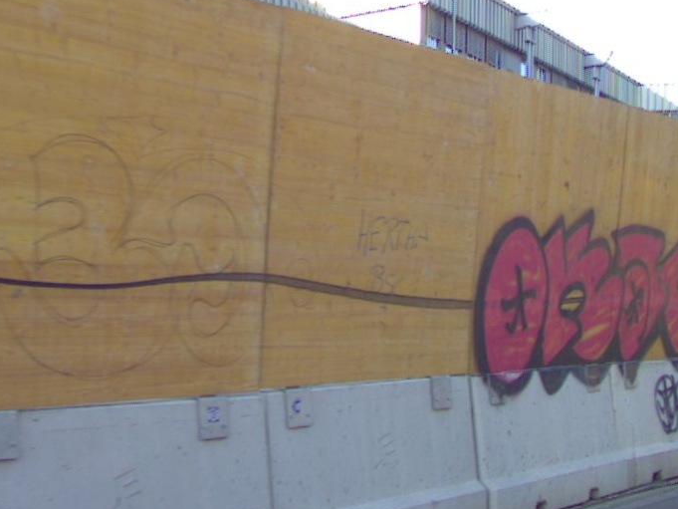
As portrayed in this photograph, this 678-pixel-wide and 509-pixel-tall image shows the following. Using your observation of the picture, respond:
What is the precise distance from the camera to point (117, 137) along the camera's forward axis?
15.1 feet

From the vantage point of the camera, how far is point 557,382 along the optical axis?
304 inches

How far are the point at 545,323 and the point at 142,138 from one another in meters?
3.96

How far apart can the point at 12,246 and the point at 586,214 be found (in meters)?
4.97

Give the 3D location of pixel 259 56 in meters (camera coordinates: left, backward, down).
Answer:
(0.43, -5.23, -1.00)

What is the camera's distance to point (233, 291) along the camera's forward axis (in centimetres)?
521

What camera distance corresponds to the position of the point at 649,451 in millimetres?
8640

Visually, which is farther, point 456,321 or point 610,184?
point 610,184

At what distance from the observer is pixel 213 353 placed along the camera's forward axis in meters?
5.09

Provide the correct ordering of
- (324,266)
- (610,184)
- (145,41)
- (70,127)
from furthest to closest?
(610,184) → (324,266) → (145,41) → (70,127)

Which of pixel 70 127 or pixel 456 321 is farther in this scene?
pixel 456 321

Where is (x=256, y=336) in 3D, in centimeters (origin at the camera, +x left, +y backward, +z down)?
(45, -533, 42)

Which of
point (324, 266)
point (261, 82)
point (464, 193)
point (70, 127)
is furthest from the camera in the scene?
point (464, 193)

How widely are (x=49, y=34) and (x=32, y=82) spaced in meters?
0.23

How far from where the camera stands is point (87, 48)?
442 centimetres

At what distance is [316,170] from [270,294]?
0.74 metres

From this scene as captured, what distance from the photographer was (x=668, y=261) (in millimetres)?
9163

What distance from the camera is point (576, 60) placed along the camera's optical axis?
64.7 m

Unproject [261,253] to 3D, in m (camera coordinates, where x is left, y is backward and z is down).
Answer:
(0.42, -5.37, 0.00)

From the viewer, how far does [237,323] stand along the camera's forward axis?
522 centimetres

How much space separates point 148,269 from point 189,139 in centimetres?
67

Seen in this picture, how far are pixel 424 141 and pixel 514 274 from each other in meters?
1.38

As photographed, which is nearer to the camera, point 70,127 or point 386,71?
point 70,127
